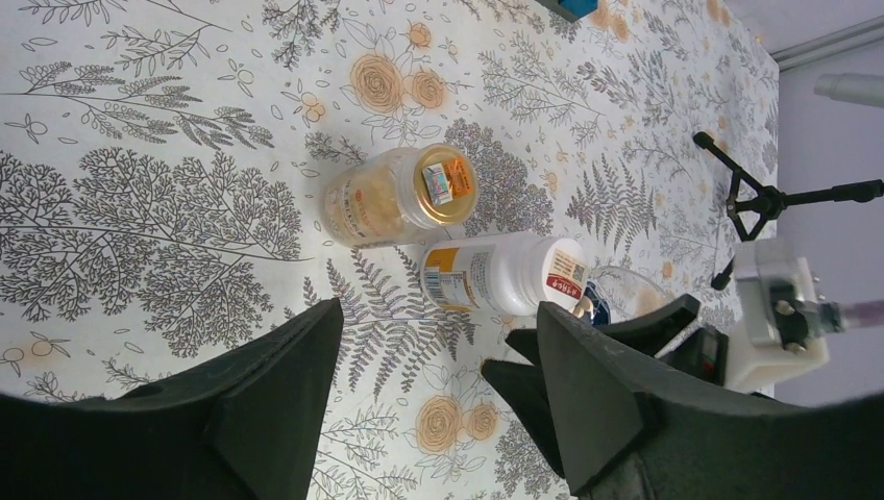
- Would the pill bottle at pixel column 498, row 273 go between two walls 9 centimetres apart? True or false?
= True
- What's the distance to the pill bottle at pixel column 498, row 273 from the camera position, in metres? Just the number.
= 0.245
